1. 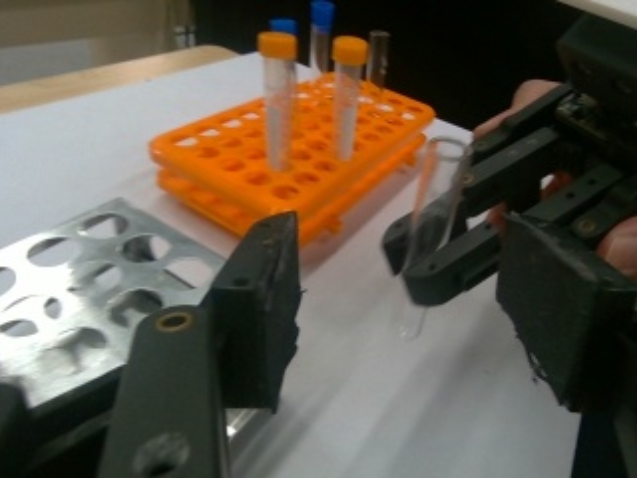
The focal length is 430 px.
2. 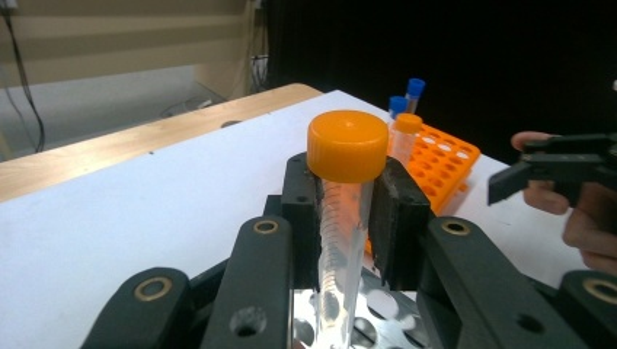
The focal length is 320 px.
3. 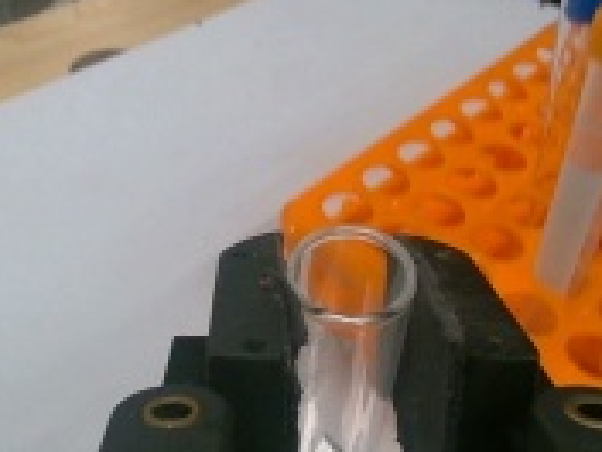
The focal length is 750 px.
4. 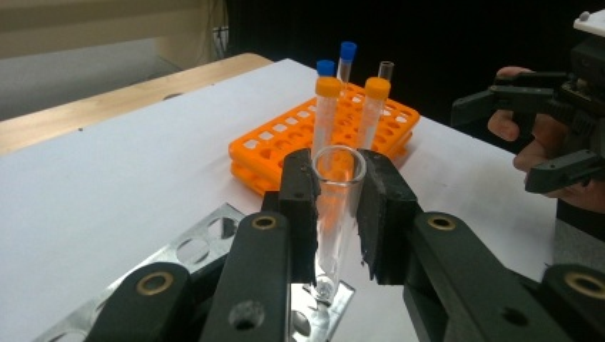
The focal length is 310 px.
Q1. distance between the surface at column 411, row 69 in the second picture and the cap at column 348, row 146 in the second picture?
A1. 46.5 inches

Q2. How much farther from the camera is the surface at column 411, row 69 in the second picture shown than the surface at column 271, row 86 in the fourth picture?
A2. 24.5 inches

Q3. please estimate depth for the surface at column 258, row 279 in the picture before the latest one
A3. 3.8 inches

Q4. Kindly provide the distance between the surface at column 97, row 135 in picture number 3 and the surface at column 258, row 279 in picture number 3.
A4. 10.8 inches

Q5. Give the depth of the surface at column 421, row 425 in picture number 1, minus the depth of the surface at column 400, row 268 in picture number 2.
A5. 5.2 inches

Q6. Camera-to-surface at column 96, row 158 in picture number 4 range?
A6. 12.9 inches

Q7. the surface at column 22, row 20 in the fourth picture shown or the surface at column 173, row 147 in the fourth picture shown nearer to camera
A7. the surface at column 173, row 147 in the fourth picture shown

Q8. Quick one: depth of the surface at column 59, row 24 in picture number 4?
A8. 49.1 inches

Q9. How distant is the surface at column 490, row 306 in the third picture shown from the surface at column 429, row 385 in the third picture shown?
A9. 0.5 inches

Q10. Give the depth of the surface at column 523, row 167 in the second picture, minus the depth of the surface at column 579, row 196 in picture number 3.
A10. 1.4 inches

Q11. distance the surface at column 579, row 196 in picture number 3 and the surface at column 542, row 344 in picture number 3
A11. 1.7 inches

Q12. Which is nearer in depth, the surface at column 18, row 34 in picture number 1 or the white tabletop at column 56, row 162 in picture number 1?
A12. the white tabletop at column 56, row 162 in picture number 1

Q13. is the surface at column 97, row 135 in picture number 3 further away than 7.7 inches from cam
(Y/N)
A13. Y

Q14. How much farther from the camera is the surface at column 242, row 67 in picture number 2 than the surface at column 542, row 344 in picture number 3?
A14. 64.1 inches

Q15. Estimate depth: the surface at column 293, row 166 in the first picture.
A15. 11.8 inches

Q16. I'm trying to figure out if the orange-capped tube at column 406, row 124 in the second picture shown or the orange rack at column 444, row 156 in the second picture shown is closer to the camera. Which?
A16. the orange-capped tube

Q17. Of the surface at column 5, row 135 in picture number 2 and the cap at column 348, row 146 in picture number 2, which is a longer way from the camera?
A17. the surface at column 5, row 135 in picture number 2

